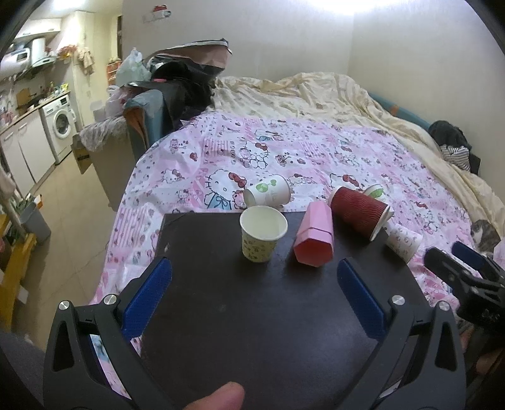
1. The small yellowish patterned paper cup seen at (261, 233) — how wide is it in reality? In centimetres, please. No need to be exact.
6 cm.
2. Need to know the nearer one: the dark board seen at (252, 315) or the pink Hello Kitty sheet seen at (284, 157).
The dark board.
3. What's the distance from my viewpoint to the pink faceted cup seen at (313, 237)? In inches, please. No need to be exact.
11 in.
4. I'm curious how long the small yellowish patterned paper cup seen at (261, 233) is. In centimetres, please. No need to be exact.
9 cm.
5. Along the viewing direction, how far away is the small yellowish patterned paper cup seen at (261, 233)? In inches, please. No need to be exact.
11 in.
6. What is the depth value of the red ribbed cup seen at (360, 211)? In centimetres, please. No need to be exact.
35 cm.
